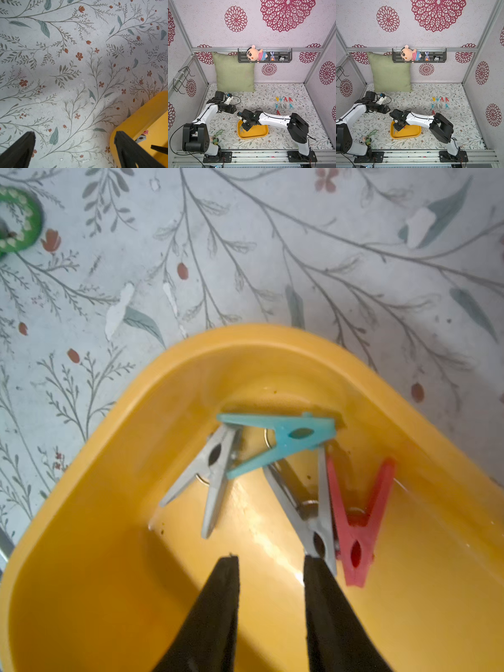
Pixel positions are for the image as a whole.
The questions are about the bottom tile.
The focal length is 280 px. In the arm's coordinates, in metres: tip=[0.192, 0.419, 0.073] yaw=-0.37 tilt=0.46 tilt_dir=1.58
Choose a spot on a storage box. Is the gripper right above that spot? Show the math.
Storage box: at (264, 341)
Where the gripper would land: (286, 528)
Gap right in the picture ≈ 0.001 m
Gap up in the picture ≈ 0.069 m
Picture right, in the arm's axes = (cos(yaw), sin(yaw)) = (cos(-0.37), sin(-0.37)) = (0.932, -0.362)
Picture up, in the arm's axes = (-sin(yaw), cos(yaw)) = (0.362, 0.932)
Move = gap right × picture right + gap up × picture up = 0.001 × (0.932, -0.362) + 0.069 × (0.362, 0.932) = (0.026, 0.064) m
Target = tip + move = (0.192, 0.419) + (0.026, 0.064) = (0.218, 0.483) m
Distance to move = √(0.026² + 0.064²) = 0.069 m
Lined up (within 0.02 m)? 0.069 ≥ 0.02, so no
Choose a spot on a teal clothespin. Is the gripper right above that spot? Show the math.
Teal clothespin: at (285, 435)
Where the gripper would land: (286, 528)
Gap right in the picture ≈ -0.001 m
Gap up in the picture ≈ 0.040 m
Picture right, in the arm's axes = (cos(yaw), sin(yaw)) = (cos(-0.37), sin(-0.37)) = (0.932, -0.362)
Picture up, in the arm's axes = (-sin(yaw), cos(yaw)) = (0.362, 0.932)
Move = gap right × picture right + gap up × picture up = -0.001 × (0.932, -0.362) + 0.040 × (0.362, 0.932) = (0.014, 0.038) m
Target = tip + move = (0.192, 0.419) + (0.014, 0.038) = (0.206, 0.457) m
Distance to move = √(0.014² + 0.038²) = 0.040 m
Lined up (within 0.02 m)? 0.040 ≥ 0.02, so no
